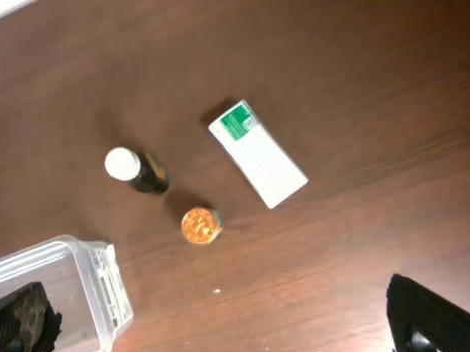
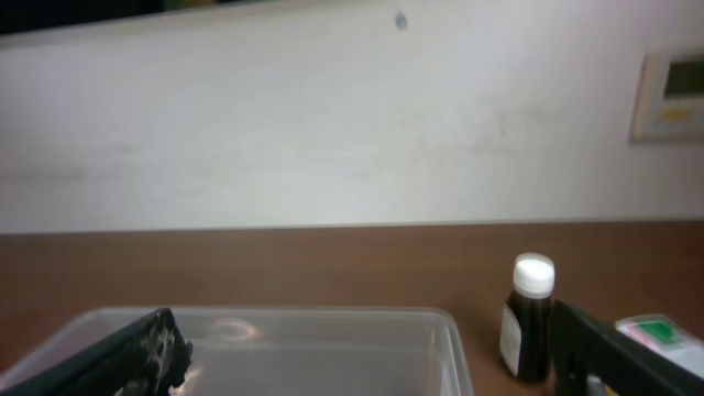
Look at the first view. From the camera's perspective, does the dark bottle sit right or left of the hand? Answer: Left
